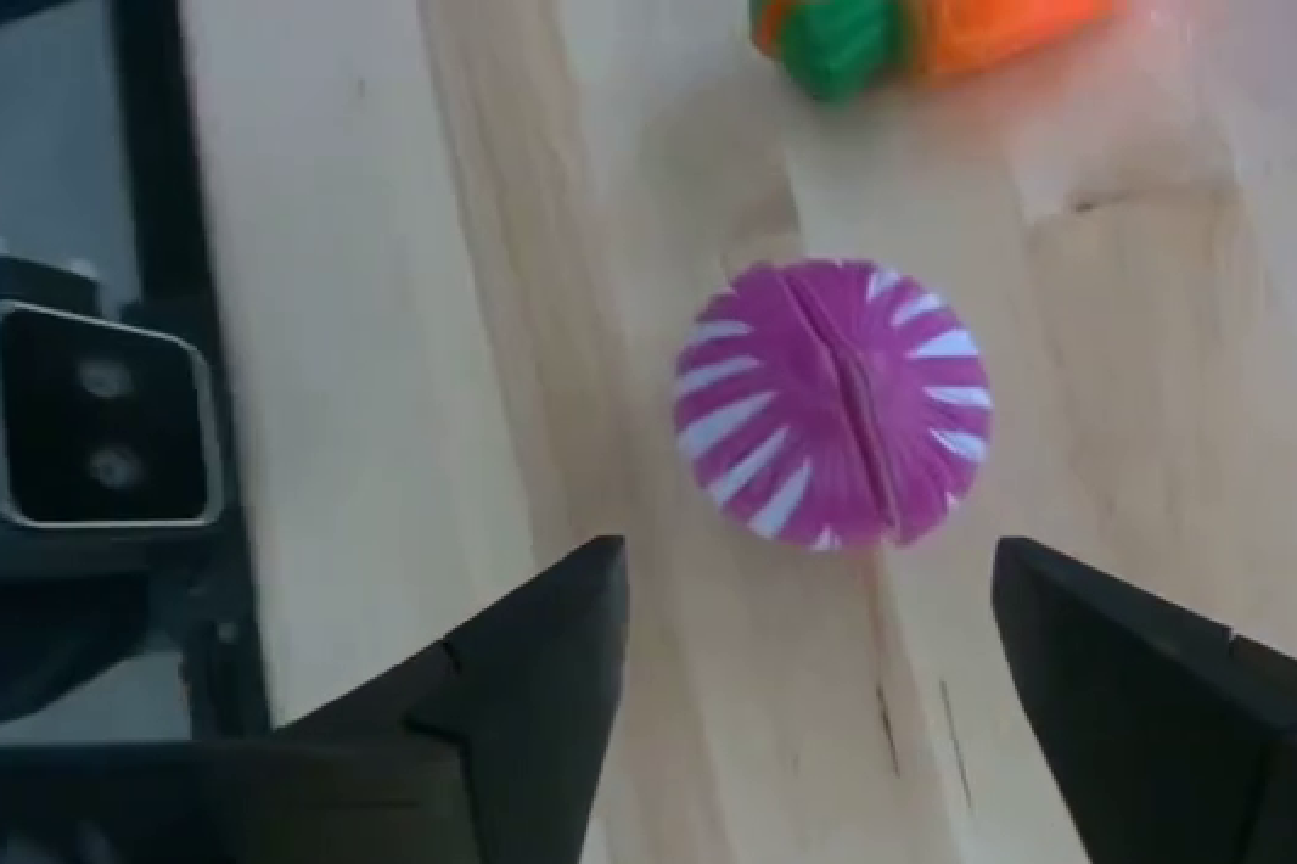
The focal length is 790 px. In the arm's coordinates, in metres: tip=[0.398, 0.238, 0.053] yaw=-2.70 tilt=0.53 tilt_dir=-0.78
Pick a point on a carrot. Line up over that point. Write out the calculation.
Carrot: pixel (930, 37)
Where the gripper would land: (863, 565)
Error right in the image ≈ 0.016 m
Error up in the image ≈ 0.100 m
Image right, in the arm's axes = (cos(yaw), sin(yaw)) = (cos(-2.70), sin(-2.70)) = (-0.904, -0.427)
Image up, in the arm's axes = (-sin(yaw), cos(yaw)) = (0.427, -0.904)
Move = error right * image right + error up * image up = 0.016 * (-0.904, -0.427) + 0.100 * (0.427, -0.904) = (0.028, -0.097) m
Target = tip + move = (0.398, 0.238) + (0.028, -0.097) = (0.426, 0.141) m
Length of the move = sqrt(0.028^2 + (-0.097)^2) = 0.101 m
Lined up to begin with (within 0.02 m)? 0.101 >= 0.02, so no
